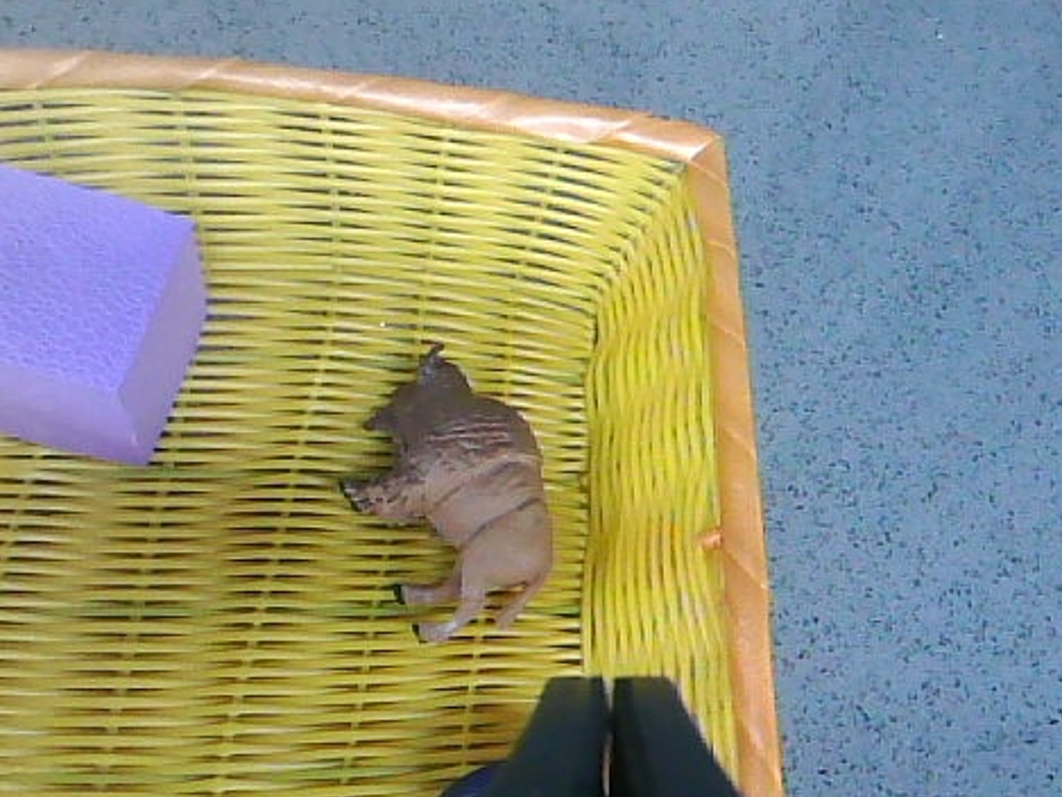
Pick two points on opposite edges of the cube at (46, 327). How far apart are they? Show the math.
True span ≈ 7.7 cm
Endpoints: (16, 435), (86, 189)
Apparent span = √((86 − 16)² + (435 − 189)²) = 256 px
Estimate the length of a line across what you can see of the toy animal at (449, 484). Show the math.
True span ≈ 8.7 cm
Endpoints: (399, 387), (517, 614)
Apparent span = √((517 − 399)² + (614 − 387)²) = 256 px
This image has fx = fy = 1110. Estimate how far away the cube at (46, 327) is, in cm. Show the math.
Depth = focal length × true span / apparent span = 1110 × 7.7 / 256 = 33.4 cm
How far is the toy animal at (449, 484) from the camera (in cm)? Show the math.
Depth = focal length × true span / apparent span = 1110 × 8.7 / 256 = 37.7 cm
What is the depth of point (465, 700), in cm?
34.4
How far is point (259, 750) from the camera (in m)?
0.33
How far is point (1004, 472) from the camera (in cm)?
42.0
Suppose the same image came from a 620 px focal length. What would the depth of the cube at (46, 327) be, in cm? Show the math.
Depth = focal length × true span / apparent span = 620 × 7.7 / 256 = 18.6 cm
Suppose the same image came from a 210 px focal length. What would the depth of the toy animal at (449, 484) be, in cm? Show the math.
Depth = focal length × true span / apparent span = 210 × 8.7 / 256 = 7.1 cm
